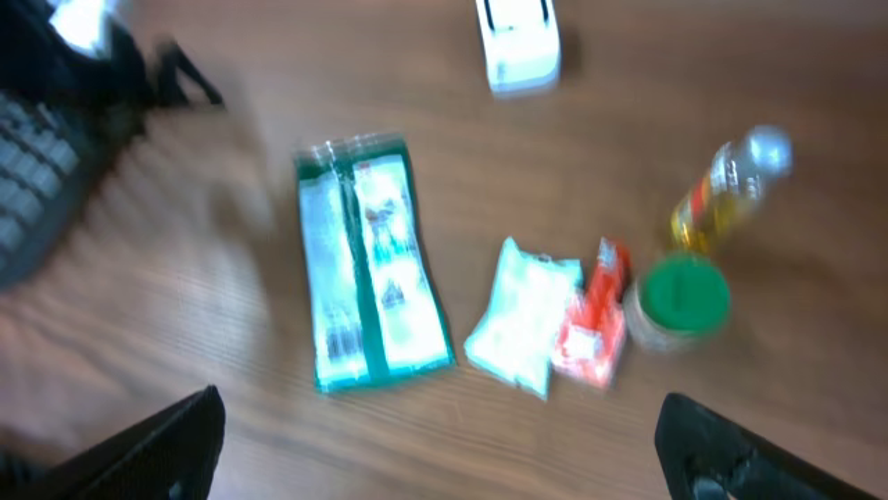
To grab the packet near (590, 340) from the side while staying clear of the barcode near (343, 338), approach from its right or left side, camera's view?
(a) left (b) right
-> (b) right
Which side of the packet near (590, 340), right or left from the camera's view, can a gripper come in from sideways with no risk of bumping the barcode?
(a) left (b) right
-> (b) right
